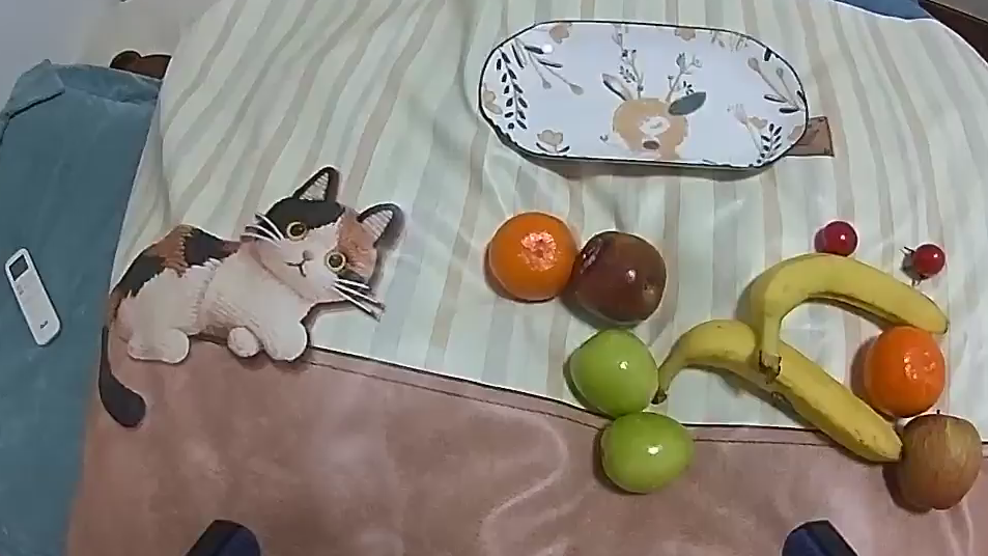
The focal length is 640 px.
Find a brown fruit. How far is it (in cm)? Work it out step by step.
Location: (619, 278)
Endpoints: (575, 263), (663, 292)
Apparent size = √((663 - 575)² + (292 - 263)²) = 93 px
Physical size ≈ 6.3 cm
Distance = focal length · physical size / apparent size = 640 · 6.3 / 93 = 43.4 cm
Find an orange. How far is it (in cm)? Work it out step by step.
Location: (533, 250)
Endpoints: (516, 298), (544, 213)
Apparent size = √((544 - 516)² + (298 - 213)²) = 89 px
Physical size ≈ 6.4 cm
Distance = focal length · physical size / apparent size = 640 · 6.4 / 89 = 46.0 cm
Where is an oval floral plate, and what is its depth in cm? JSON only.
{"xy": [671, 95], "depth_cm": 50.8}
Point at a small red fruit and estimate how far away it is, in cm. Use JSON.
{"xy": [838, 237], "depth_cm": 42.6}
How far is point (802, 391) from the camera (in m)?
0.391
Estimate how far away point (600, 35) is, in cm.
52.9
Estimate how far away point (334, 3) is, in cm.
56.8
